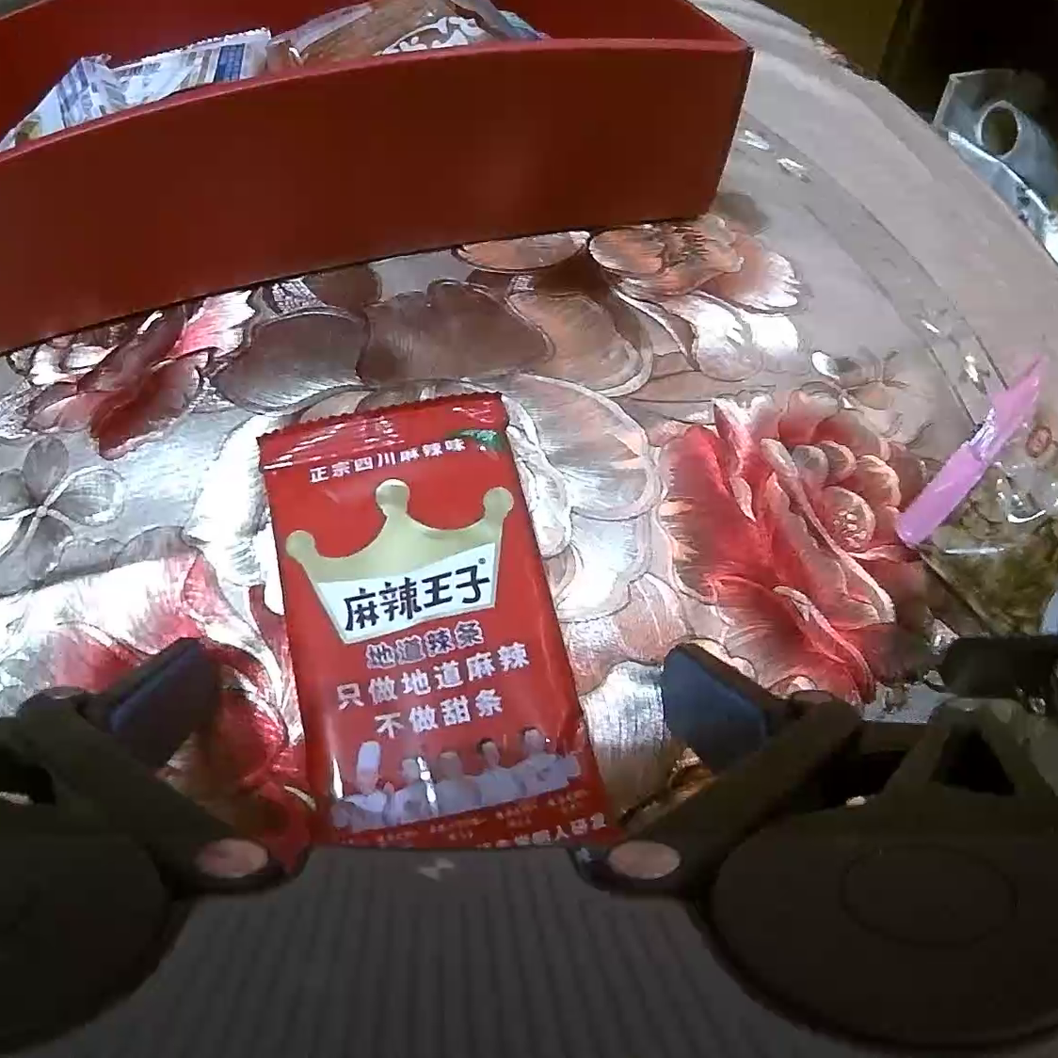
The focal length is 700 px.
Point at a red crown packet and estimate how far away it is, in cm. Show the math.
Pixel: (432, 678)
Endpoints: (290, 653), (553, 614)
Size in the image = √((553 - 290)² + (653 - 614)²) = 266 px
Real size ≈ 5.7 cm
Distance = focal length × real size / size in the image = 700 × 5.7 / 266 = 15.0 cm
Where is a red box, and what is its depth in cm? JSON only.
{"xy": [213, 188], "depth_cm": 17.7}
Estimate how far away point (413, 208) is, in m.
0.201
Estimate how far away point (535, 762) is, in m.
0.136
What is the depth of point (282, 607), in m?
0.160
